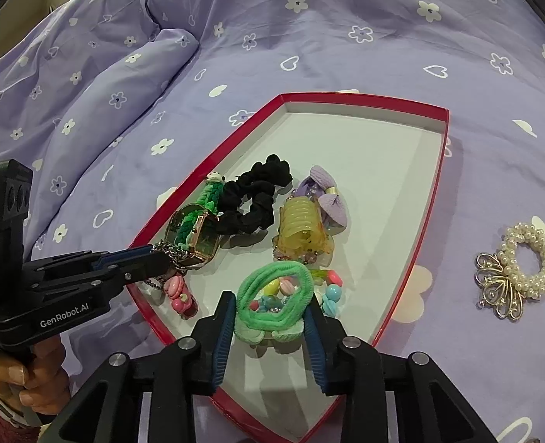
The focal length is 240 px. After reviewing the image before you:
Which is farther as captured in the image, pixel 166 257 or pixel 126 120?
pixel 126 120

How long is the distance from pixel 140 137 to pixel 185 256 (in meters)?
0.360

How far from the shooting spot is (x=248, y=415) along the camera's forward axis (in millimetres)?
91

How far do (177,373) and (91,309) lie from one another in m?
0.076

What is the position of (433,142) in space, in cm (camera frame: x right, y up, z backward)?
(15.4, 7.9, -18.2)

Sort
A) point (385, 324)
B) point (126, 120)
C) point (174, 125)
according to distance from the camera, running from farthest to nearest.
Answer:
point (126, 120) > point (174, 125) > point (385, 324)

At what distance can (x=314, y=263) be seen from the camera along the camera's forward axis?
15.0 centimetres

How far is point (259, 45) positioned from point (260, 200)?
409 mm

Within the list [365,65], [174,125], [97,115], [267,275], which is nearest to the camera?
[267,275]

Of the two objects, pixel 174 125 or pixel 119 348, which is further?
pixel 174 125

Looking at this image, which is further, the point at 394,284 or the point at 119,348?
the point at 119,348

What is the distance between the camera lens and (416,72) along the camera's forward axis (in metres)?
0.232

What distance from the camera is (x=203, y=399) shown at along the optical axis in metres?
0.108

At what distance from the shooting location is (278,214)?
0.629 feet

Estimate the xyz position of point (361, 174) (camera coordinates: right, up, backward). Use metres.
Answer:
(0.074, 0.040, -0.188)

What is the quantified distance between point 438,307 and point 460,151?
15.4 cm

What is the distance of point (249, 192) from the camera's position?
0.654 feet

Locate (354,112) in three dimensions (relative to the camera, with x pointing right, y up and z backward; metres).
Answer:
(0.093, 0.124, -0.240)

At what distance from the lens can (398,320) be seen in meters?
0.110

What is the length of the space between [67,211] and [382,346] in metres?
0.555

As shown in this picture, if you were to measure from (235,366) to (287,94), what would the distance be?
0.303 metres

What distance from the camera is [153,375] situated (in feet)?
0.199

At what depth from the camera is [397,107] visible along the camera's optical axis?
202 millimetres
